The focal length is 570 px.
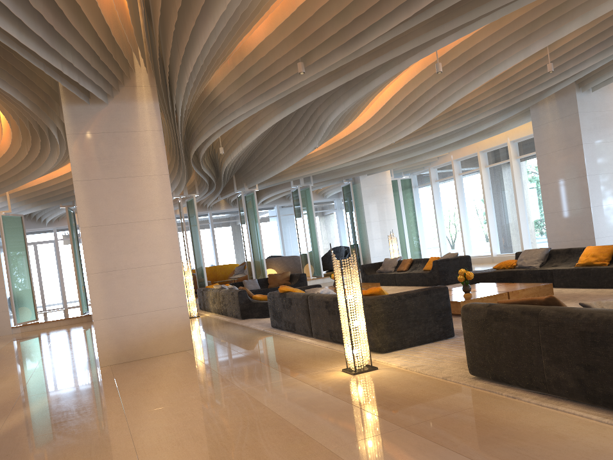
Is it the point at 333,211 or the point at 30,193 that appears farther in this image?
the point at 333,211

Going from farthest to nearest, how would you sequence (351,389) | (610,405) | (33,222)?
(33,222), (351,389), (610,405)

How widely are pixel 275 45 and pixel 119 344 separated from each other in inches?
176

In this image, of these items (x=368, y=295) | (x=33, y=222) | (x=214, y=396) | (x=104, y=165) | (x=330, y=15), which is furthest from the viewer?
(x=33, y=222)

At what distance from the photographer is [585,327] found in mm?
3197

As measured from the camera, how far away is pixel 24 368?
8590 mm

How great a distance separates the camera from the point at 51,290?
23253mm

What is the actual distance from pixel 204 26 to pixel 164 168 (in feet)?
8.39

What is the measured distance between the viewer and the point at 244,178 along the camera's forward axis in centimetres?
1860

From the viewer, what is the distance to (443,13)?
6.72 metres

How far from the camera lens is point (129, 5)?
21.8ft

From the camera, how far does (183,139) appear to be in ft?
38.6

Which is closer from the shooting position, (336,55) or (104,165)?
(336,55)

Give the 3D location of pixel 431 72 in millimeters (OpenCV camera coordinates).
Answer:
(2130, -2676, 9786)

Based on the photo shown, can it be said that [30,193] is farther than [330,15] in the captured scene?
Yes

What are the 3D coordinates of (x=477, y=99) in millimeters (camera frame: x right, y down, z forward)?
(3573, -2714, 11917)

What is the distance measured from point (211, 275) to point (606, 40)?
16.7 metres

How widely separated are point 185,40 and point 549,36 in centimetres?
487

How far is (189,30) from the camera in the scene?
20.2 feet

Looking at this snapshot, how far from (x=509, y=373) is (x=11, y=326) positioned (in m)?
15.7

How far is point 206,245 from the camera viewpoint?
1009 inches

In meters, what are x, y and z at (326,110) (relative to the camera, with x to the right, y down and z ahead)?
(0.37, -2.21, 10.71)

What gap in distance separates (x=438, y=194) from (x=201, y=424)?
678 inches
